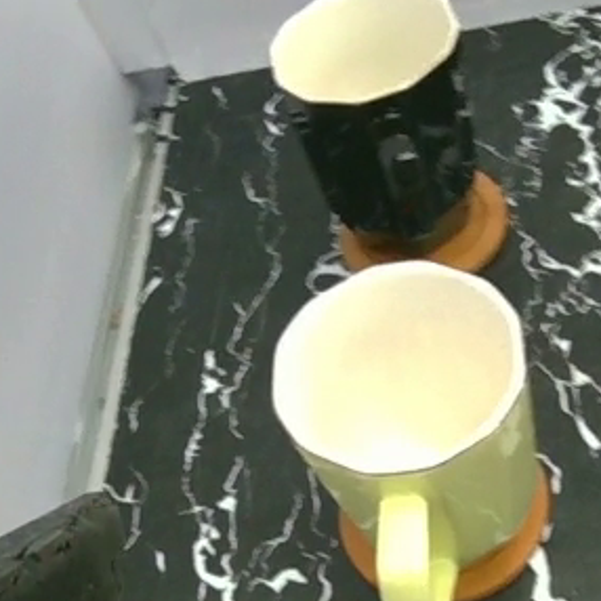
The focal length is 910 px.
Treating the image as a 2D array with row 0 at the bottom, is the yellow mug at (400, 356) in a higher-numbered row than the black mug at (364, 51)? no
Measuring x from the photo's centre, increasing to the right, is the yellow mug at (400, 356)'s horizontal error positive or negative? positive
